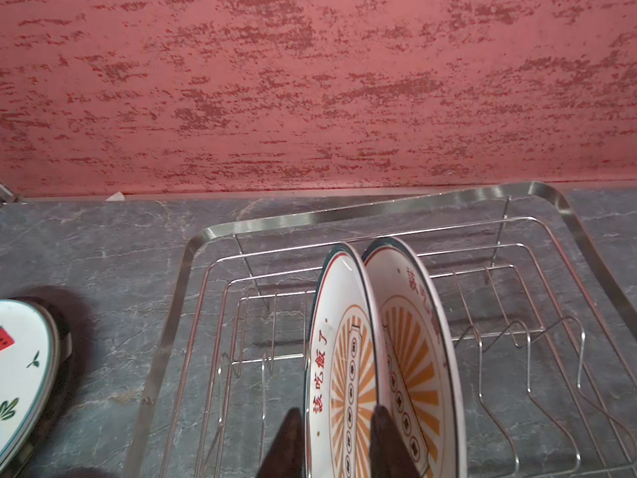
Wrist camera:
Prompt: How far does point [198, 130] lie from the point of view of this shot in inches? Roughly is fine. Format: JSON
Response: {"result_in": 17}

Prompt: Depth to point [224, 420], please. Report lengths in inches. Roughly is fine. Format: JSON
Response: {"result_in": 12}

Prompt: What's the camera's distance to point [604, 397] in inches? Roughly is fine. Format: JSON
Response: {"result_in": 10}

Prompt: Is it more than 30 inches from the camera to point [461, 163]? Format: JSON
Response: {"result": false}

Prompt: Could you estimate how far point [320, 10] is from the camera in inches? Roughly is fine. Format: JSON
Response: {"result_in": 12}

